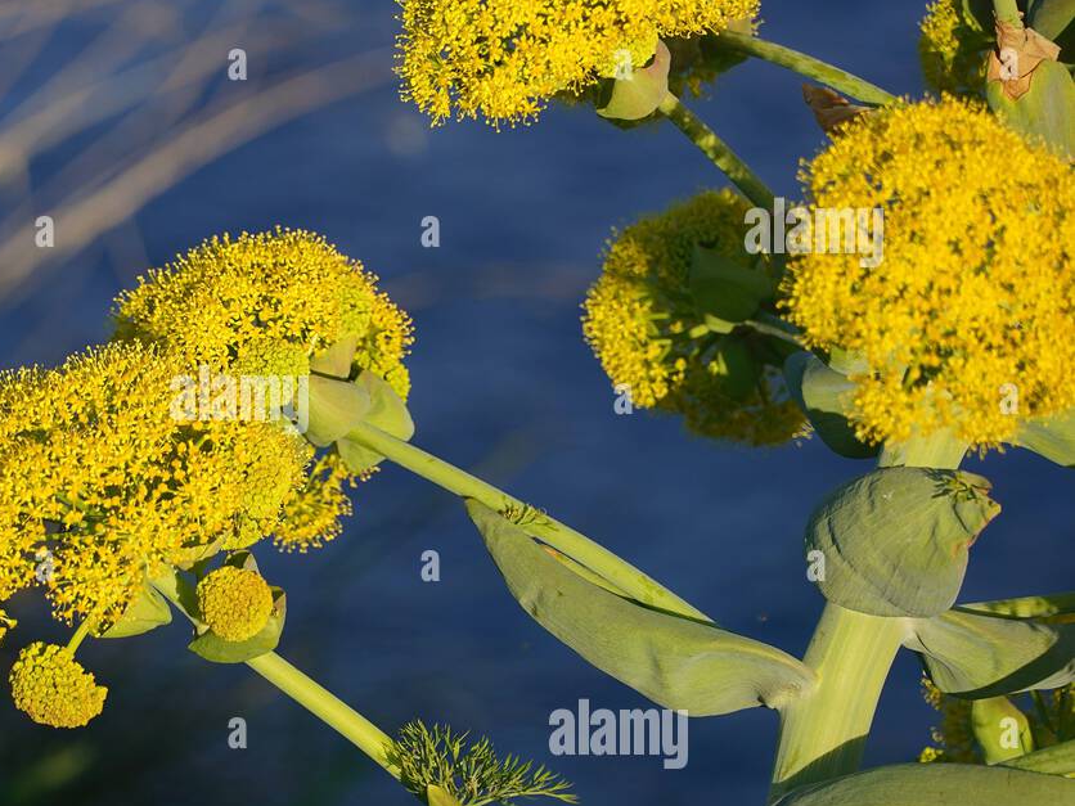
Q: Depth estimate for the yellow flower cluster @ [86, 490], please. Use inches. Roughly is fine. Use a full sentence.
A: The camera depth at the yellow flower cluster @ [86, 490] is 23 inches.
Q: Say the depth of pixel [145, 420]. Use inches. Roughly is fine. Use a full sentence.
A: Looking through the camera, pixel [145, 420] is about 23 inches away.
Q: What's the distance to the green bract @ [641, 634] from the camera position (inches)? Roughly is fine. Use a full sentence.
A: The green bract @ [641, 634] sits 23 inches from the camera.
